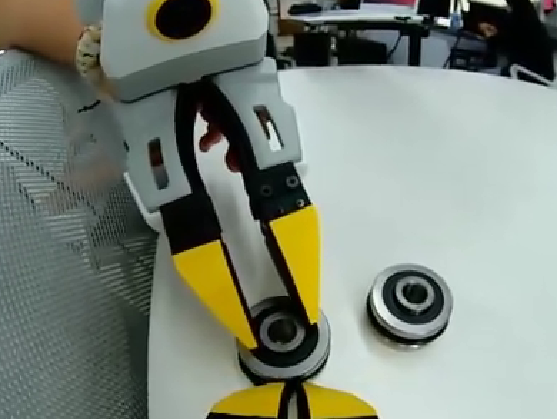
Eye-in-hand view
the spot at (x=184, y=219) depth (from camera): 12 cm.
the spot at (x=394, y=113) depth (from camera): 34 cm.
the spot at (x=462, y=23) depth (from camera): 156 cm.
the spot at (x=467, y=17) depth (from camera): 155 cm.
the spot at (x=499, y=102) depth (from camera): 41 cm.
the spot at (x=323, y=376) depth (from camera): 12 cm.
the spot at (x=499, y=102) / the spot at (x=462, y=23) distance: 186 cm.
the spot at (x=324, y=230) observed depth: 19 cm.
